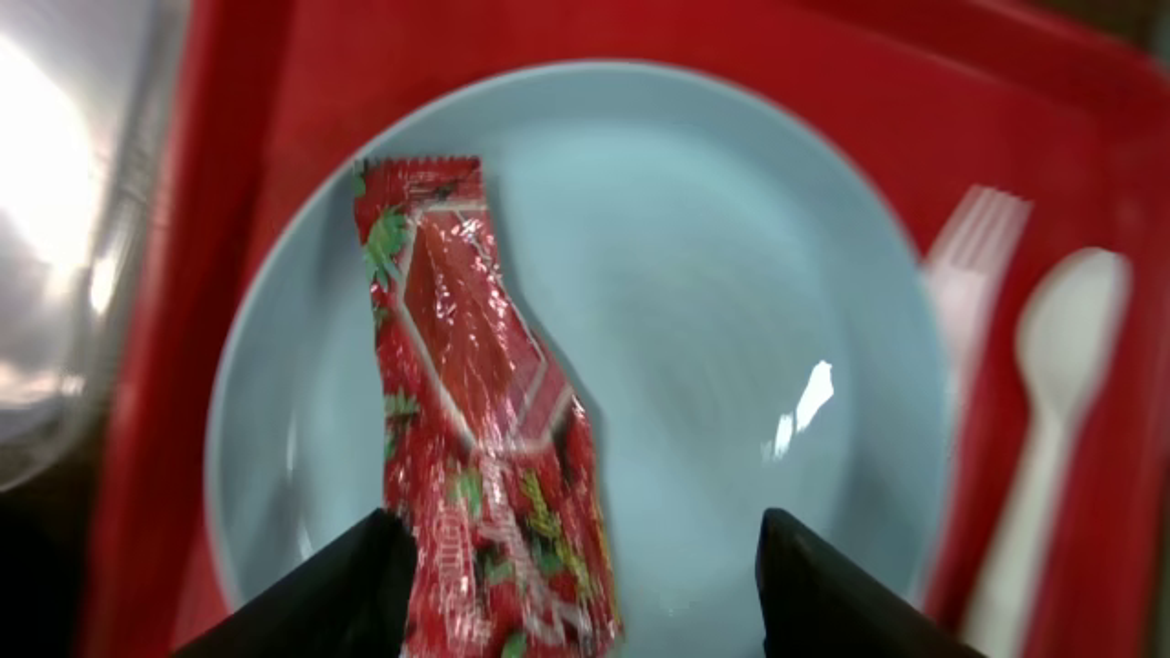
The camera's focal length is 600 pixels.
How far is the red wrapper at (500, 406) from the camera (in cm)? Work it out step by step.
True size ≈ 4.3 cm
Edges: (386, 422), (575, 396)
Size in pixels = √((575 - 386)² + (422 - 396)²) = 191 px
Distance = focal length × true size / size in pixels = 600 × 4.3 / 191 = 13.5 cm
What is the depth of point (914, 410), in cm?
17.4
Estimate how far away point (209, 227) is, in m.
0.129
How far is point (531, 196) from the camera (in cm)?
15.4
